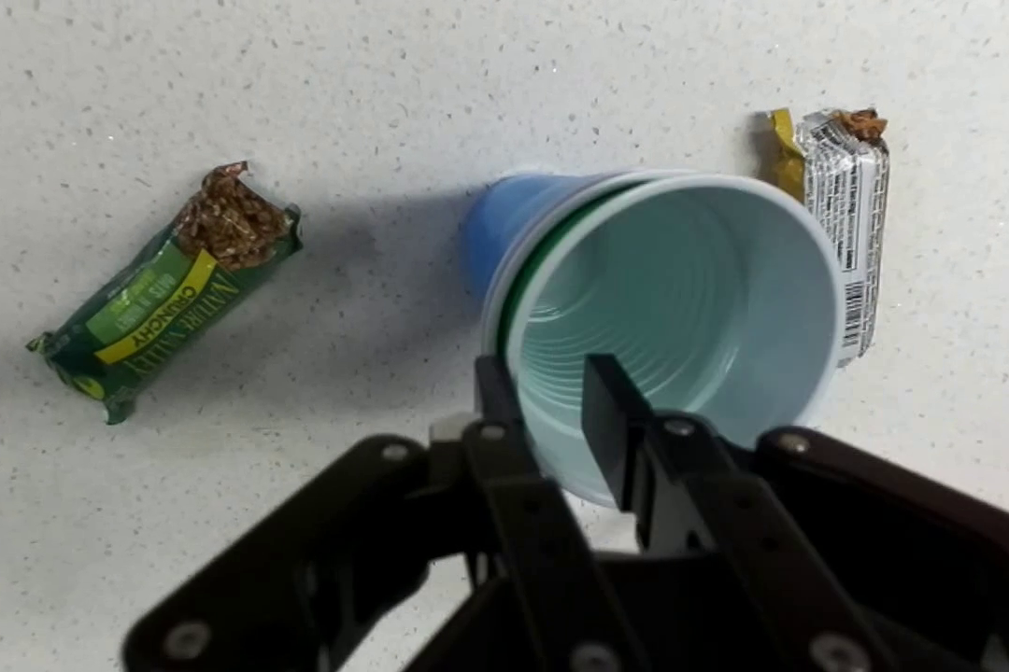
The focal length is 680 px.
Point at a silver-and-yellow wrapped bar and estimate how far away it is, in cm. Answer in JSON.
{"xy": [845, 219], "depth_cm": 28.8}
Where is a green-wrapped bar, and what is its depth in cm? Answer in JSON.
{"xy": [168, 303], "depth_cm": 27.4}
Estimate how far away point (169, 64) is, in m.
0.266
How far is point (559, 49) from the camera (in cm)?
27.7
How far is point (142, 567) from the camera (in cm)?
35.1
